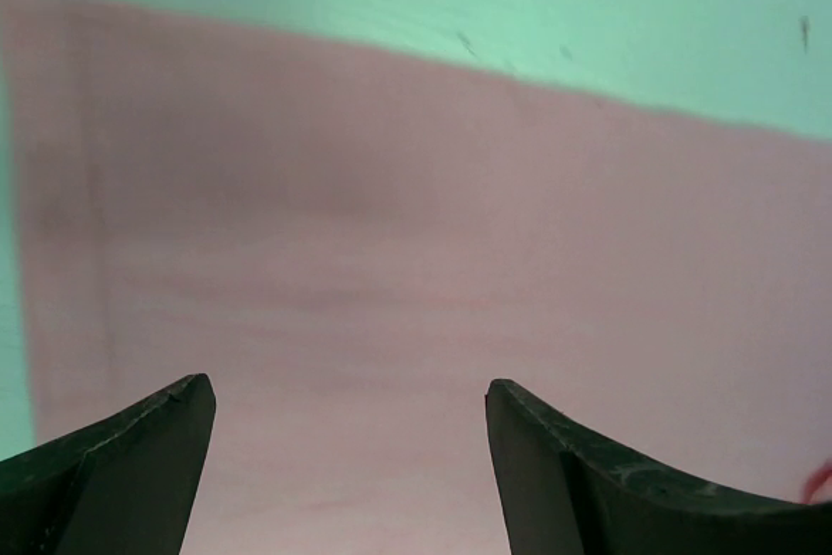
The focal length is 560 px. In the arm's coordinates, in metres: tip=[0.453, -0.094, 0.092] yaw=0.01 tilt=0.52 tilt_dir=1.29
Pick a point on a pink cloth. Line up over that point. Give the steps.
Pink cloth: at (354, 233)
Going straight down, the gripper lands at: (323, 300)
Offset right in the picture ≈ 0.012 m
Offset up in the picture ≈ 0.026 m
Picture right, in the arm's axes = (cos(yaw), sin(yaw)) = (cos(0.01), sin(0.01)) = (1.000, 0.010)
Picture up, in the arm's axes = (-sin(yaw), cos(yaw)) = (-0.010, 1.000)
Move = offset right × picture right + offset up × picture up = 0.012 × (1.000, 0.010) + 0.026 × (-0.010, 1.000) = (0.012, 0.026) m
Goal = tip + move = (0.453, -0.094) + (0.012, 0.026) = (0.465, -0.068) m
Distance to move = √(0.012² + 0.026²) = 0.029 m
Lined up already (within 0.02 m)? 0.029 ≥ 0.02, so no
